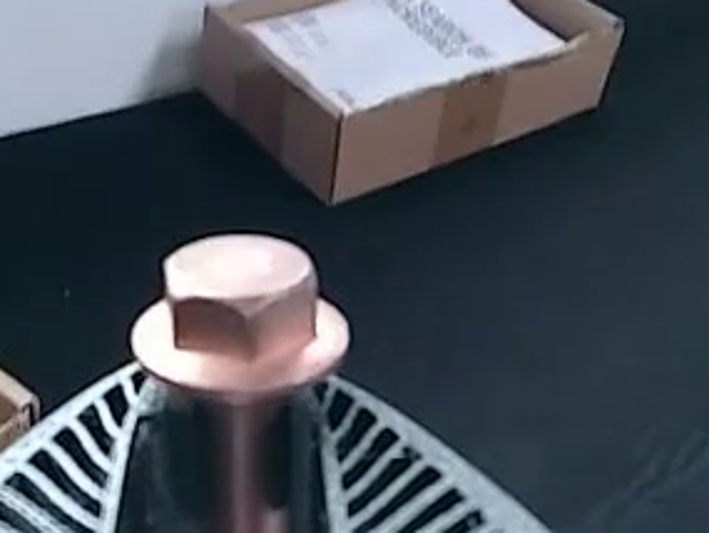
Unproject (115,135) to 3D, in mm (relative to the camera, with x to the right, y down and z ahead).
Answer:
(-144, -79, 675)

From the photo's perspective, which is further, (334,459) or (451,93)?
(451,93)

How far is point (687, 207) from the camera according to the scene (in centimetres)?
64.3

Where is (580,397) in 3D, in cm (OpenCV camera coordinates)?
(10.0, 5.7, 49.8)

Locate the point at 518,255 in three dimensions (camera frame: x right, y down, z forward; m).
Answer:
(0.087, -0.006, 0.592)

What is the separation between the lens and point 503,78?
0.664m

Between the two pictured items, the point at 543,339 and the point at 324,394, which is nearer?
the point at 324,394

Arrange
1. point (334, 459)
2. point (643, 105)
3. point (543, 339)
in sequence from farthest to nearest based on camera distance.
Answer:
1. point (643, 105)
2. point (543, 339)
3. point (334, 459)

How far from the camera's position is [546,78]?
691mm

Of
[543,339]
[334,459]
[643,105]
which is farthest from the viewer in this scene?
[643,105]

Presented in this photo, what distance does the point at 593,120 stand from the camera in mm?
733

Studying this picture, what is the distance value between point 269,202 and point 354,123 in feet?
0.217

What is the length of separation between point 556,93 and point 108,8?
279 mm

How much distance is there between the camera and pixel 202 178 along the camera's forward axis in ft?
2.102

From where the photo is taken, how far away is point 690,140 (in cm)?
71.7

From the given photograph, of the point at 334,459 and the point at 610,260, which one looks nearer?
the point at 334,459

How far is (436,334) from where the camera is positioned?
0.531 meters

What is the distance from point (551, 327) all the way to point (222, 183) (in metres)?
0.210

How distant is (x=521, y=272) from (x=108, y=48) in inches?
10.83

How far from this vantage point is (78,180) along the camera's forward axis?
63.4cm

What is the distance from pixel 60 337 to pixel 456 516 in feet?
1.429

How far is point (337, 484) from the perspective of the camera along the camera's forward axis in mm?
108

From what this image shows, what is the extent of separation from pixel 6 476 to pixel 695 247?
54.7 cm
